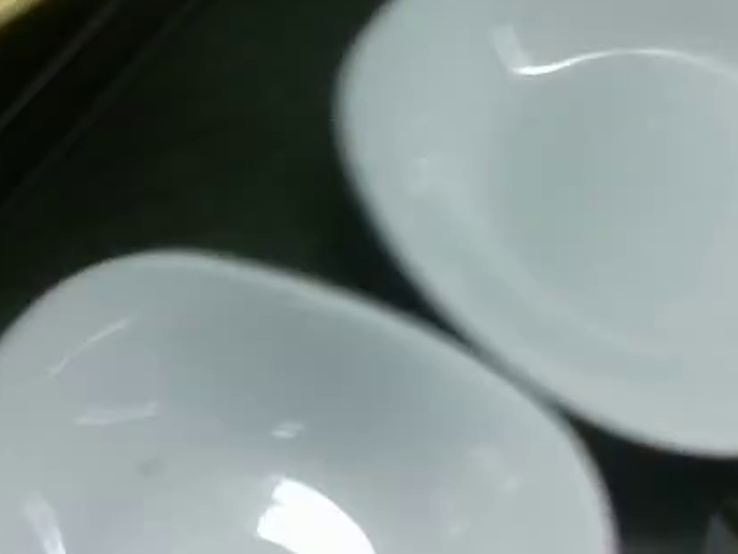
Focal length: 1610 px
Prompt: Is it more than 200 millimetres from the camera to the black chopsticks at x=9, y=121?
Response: yes

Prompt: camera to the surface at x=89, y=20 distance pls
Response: approximately 378 millimetres

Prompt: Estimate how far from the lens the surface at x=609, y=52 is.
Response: approximately 372 millimetres

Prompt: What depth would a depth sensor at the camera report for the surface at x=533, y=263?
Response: approximately 351 millimetres

